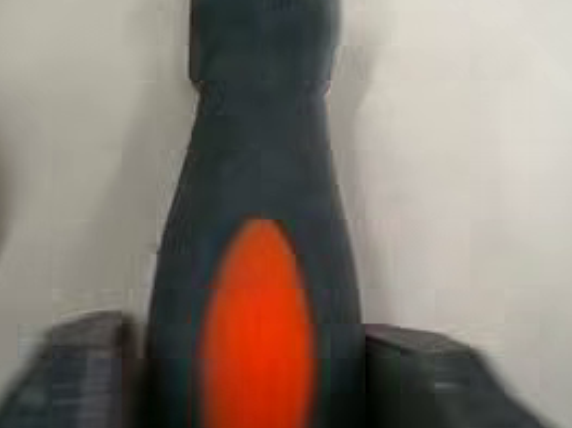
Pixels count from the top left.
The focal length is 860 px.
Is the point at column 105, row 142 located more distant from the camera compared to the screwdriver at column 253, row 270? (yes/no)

yes

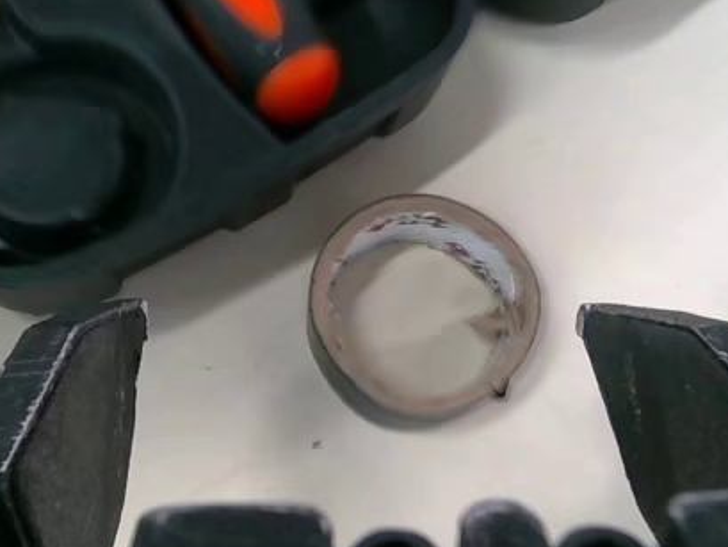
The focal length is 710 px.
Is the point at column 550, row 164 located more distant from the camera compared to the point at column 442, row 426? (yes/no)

yes

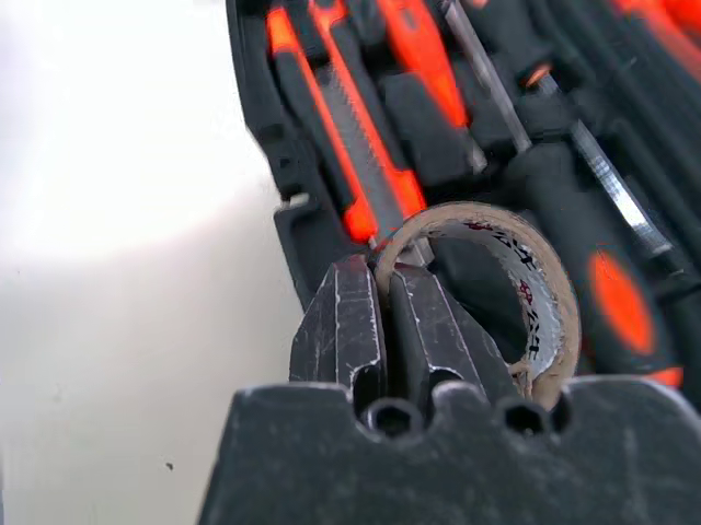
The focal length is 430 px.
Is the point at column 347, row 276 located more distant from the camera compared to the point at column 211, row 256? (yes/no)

no

